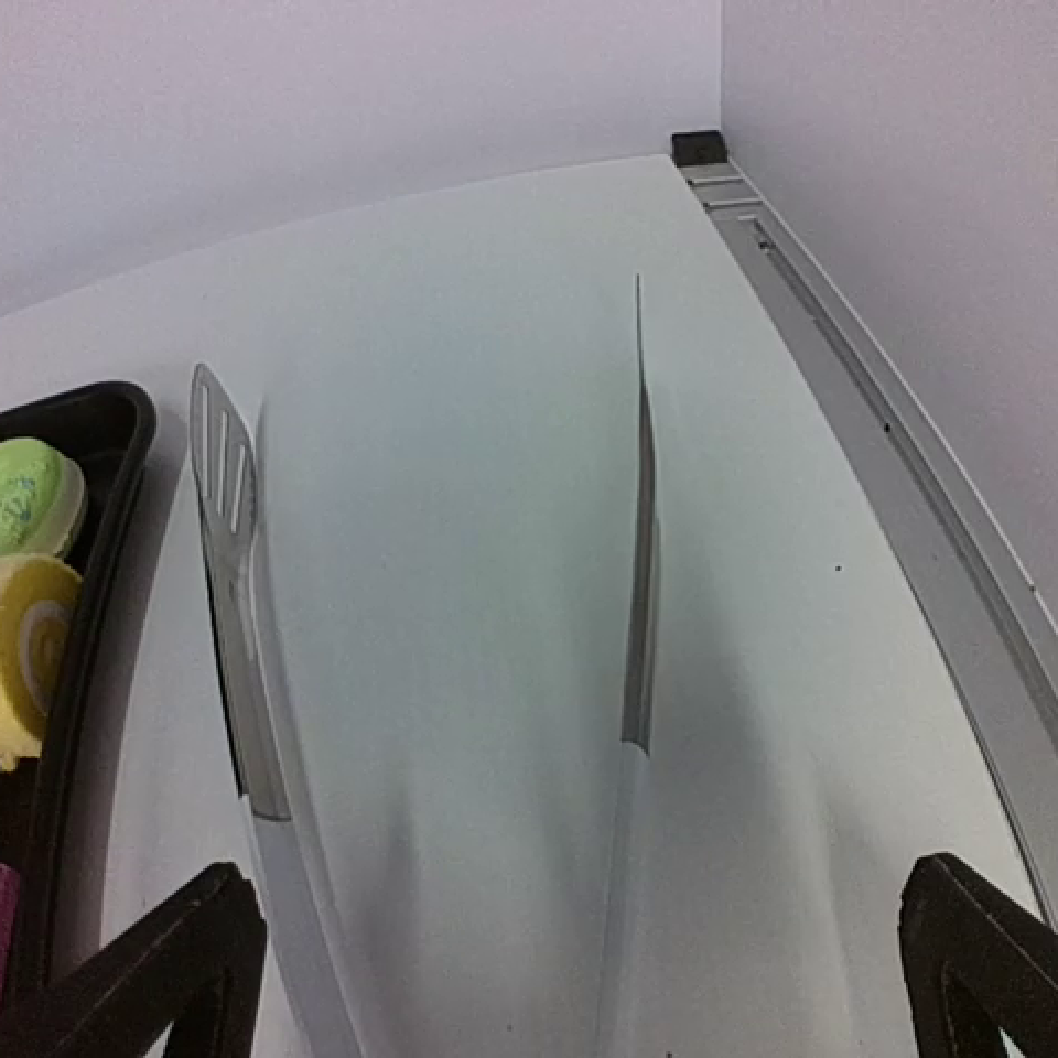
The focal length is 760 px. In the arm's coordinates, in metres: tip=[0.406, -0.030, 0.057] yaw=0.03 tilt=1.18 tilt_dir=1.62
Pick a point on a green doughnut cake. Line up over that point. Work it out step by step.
Green doughnut cake: pixel (7, 501)
Where the gripper would land: (604, 972)
Gap right in the picture ≈ -0.189 m
Gap up in the picture ≈ 0.119 m
Picture right, in the arm's axes = (cos(yaw), sin(yaw)) = (cos(0.03), sin(0.03)) = (1.000, 0.030)
Picture up, in the arm's axes = (-sin(yaw), cos(yaw)) = (-0.030, 1.000)
Move = gap right · picture right + gap up · picture up = -0.189 · (1.000, 0.030) + 0.119 · (-0.030, 1.000) = (-0.193, 0.113) m
Goal = tip + move = (0.406, -0.030) + (-0.193, 0.113) = (0.213, 0.083) m
Distance to move = √((-0.193)² + 0.113²) = 0.224 m
Already lined up (within 0.02 m)? 0.224 ≥ 0.02, so no
